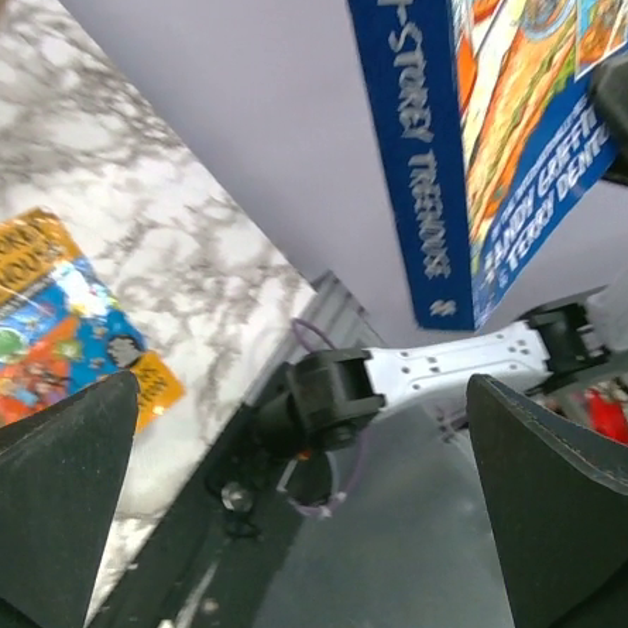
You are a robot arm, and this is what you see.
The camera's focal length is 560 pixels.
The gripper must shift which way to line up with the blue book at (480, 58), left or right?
right
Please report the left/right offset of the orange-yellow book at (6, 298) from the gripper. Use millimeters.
left: 233 mm
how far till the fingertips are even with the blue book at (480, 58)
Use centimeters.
5.4 cm
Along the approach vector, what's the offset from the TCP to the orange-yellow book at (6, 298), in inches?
7.6 in
